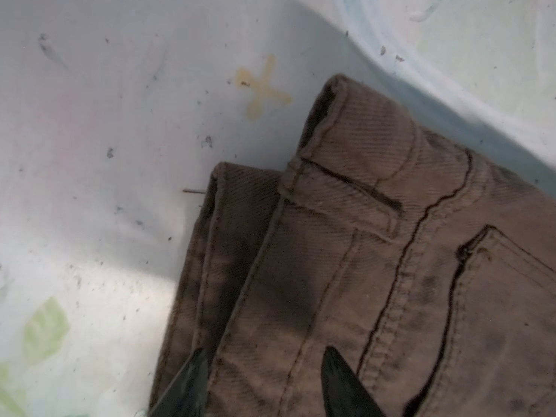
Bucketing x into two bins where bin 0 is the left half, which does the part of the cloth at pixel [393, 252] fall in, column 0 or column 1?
column 1
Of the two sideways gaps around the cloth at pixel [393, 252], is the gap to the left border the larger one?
yes
